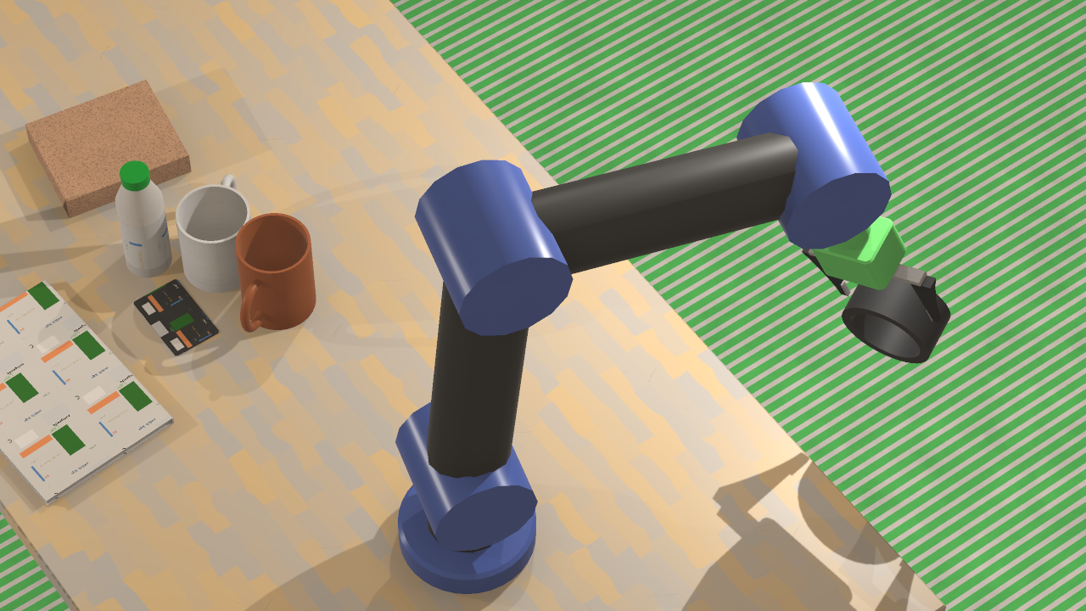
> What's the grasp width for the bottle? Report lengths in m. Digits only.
0.05
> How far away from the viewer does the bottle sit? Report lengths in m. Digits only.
2.97
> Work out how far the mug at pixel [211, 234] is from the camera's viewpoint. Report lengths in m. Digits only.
3.08
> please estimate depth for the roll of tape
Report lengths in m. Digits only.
2.79
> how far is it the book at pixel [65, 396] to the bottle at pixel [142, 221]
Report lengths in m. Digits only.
0.20
